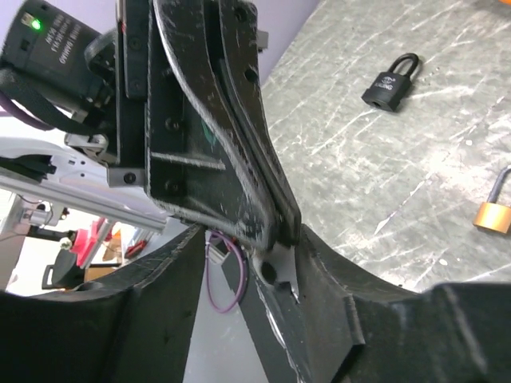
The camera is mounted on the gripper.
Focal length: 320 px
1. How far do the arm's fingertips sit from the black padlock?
around 38.9cm
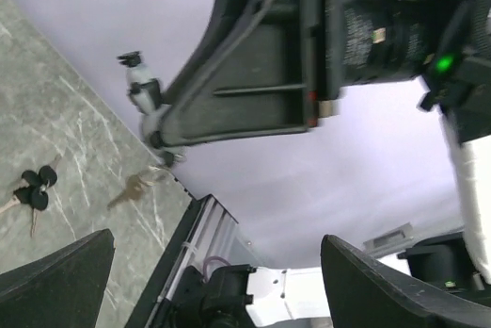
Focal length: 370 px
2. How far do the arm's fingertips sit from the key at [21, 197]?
around 39.1cm
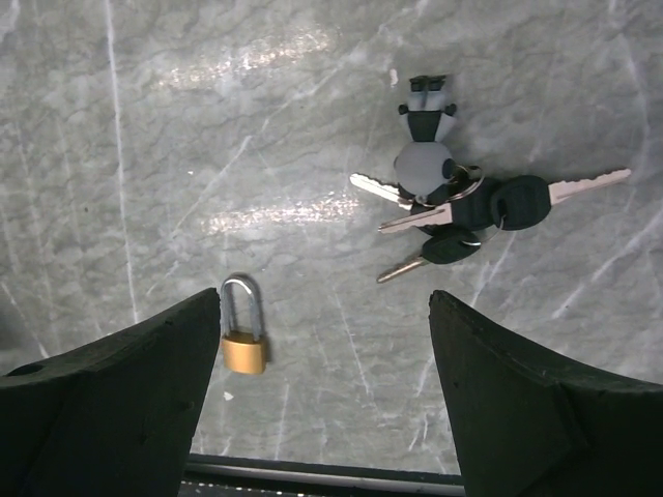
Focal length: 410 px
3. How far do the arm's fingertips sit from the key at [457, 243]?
around 9.0cm
